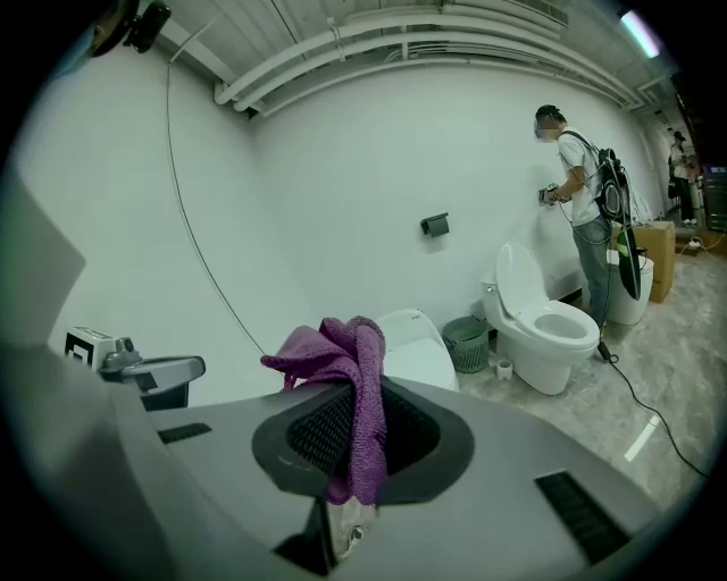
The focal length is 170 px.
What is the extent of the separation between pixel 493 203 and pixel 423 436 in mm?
1558

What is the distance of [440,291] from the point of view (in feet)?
4.102

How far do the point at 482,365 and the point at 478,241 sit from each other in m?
0.920

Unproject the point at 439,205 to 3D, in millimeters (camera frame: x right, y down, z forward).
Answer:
(527, -605, 1118)

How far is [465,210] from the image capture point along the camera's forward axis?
110.1cm

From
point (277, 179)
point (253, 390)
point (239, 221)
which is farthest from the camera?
point (277, 179)

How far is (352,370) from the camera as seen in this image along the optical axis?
0.098m

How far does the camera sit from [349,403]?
8.9cm

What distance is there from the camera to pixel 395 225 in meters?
1.181

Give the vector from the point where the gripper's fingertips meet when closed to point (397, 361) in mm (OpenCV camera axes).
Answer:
(165, 319, 729)

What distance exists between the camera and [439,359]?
75.9cm

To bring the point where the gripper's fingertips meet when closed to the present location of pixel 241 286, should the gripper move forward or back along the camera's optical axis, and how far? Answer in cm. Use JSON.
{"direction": "forward", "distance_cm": 66.8}

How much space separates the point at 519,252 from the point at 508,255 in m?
0.093

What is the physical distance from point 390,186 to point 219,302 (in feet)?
4.101

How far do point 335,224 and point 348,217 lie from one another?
106 mm

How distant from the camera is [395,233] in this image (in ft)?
3.913

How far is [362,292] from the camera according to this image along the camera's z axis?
4.303 ft

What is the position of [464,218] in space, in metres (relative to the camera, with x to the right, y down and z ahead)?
(0.722, -0.524, 1.115)

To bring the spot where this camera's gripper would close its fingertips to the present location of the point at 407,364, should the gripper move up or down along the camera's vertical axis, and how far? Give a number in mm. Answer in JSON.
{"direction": "down", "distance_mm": 319}

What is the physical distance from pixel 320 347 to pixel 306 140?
1.641 meters

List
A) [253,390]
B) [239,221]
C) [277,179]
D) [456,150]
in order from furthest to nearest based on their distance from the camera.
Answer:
1. [277,179]
2. [456,150]
3. [239,221]
4. [253,390]

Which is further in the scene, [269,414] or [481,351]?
[481,351]

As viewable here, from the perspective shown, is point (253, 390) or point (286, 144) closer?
point (253, 390)

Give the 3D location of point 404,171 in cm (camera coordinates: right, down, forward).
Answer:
(28.1, -85.3, 108.7)

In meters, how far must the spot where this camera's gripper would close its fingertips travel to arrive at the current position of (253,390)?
0.834

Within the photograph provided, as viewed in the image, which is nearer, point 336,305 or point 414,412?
point 414,412

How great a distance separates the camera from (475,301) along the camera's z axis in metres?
1.235
